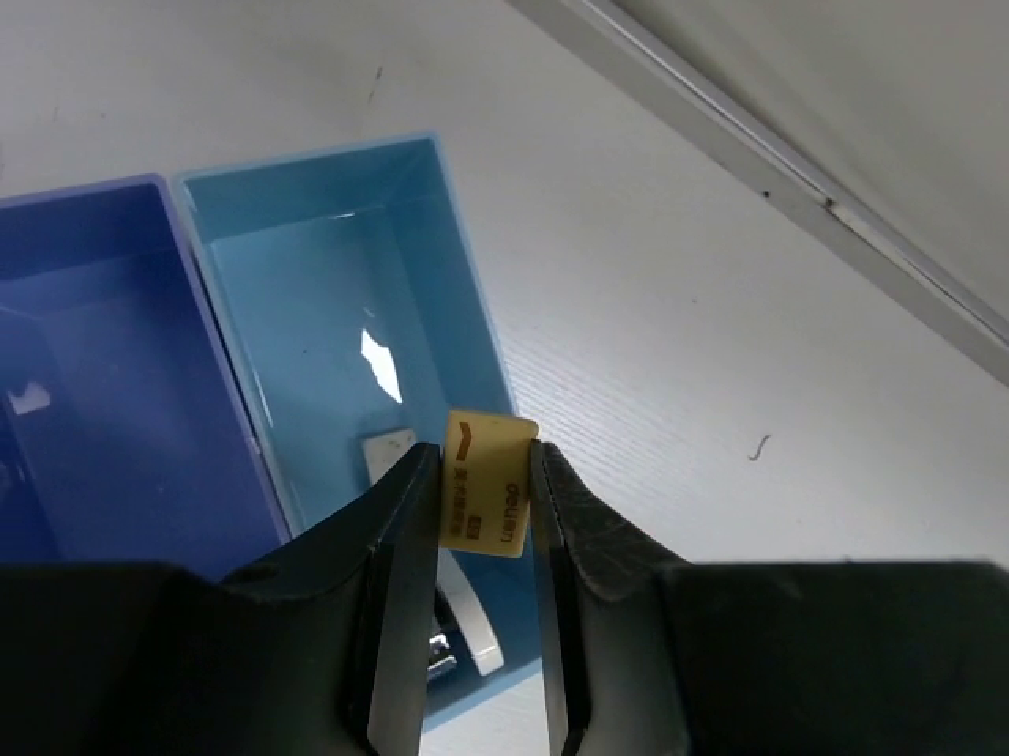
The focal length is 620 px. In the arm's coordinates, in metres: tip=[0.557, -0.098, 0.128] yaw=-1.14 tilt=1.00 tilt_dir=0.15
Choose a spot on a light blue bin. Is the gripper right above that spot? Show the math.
Light blue bin: pixel (335, 260)
Where the gripper would land: (484, 453)
Offset right in the image ≈ -0.023 m
Offset up in the image ≈ 0.071 m
Image right, in the arm's axes = (cos(yaw), sin(yaw)) = (cos(-1.14), sin(-1.14)) = (0.418, -0.909)
Image up, in the arm's axes = (-sin(yaw), cos(yaw)) = (0.909, 0.418)
Move = offset right × image right + offset up × image up = -0.023 × (0.418, -0.909) + 0.071 × (0.909, 0.418) = (0.055, 0.051) m
New position = tip + move = (0.557, -0.098) + (0.055, 0.051) = (0.612, -0.047) m
Length of the move = √(0.055² + 0.051²) = 0.075 m
Lined up (within 0.02 m)? 0.075 ≥ 0.02, so no
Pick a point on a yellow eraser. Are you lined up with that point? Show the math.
Yellow eraser: pixel (484, 468)
Where the gripper would land: (484, 453)
Offset right in the image ≈ -0.005 m
Offset up in the image ≈ -0.002 m
Image right, in the arm's axes = (cos(yaw), sin(yaw)) = (cos(-1.14), sin(-1.14)) = (0.418, -0.909)
Image up, in the arm's axes = (-sin(yaw), cos(yaw)) = (0.909, 0.418)
Move = offset right × image right + offset up × image up = -0.005 × (0.418, -0.909) + (-0.002) × (0.909, 0.418) = (-0.004, 0.004) m
New position = tip + move = (0.557, -0.098) + (-0.004, 0.004) = (0.553, -0.094) m
Length of the move = √((-0.004)² + 0.004²) = 0.006 m
Lined up (within 0.02 m)? 0.006 < 0.02, so yes
